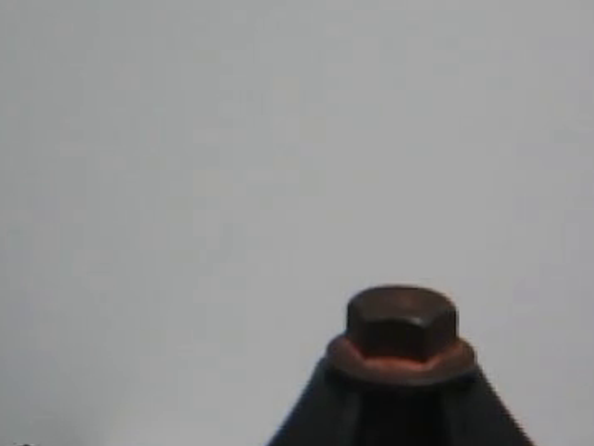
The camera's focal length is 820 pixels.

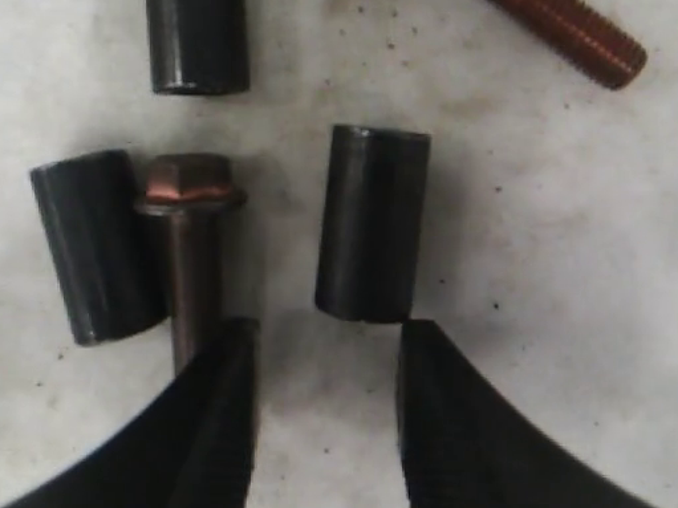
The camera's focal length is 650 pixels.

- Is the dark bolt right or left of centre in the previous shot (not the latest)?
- right
